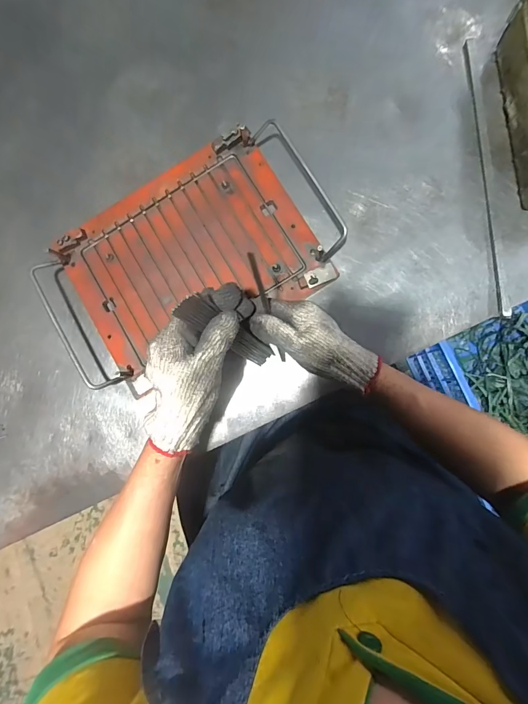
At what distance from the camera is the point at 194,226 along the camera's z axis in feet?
1.53

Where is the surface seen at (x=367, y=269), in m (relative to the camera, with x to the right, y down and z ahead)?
(0.133, -0.106, 0.456)

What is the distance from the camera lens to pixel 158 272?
468 mm

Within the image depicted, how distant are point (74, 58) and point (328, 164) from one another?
1.354 feet

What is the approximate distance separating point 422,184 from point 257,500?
42.9cm

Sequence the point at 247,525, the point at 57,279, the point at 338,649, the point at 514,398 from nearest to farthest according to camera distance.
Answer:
the point at 338,649, the point at 247,525, the point at 57,279, the point at 514,398

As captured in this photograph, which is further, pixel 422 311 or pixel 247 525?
pixel 422 311

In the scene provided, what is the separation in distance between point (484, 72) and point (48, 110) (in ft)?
1.97

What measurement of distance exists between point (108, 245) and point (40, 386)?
0.698 ft

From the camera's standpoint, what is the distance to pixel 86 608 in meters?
0.31

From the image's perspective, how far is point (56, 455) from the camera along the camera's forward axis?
47.1cm

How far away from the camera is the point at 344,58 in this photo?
488mm

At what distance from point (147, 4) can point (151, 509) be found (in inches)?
27.40

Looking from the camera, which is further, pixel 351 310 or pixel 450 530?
pixel 351 310

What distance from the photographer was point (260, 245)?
0.46 meters

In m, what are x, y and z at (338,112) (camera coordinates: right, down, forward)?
(0.101, -0.325, 0.481)

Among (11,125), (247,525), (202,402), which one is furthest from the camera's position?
(11,125)

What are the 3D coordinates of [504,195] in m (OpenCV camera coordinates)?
(0.302, -0.197, 0.446)

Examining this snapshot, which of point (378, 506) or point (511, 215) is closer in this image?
point (378, 506)

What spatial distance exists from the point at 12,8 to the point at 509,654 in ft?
3.06

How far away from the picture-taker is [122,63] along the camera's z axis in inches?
20.21

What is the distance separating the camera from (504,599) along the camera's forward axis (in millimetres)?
192

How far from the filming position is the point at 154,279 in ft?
1.53
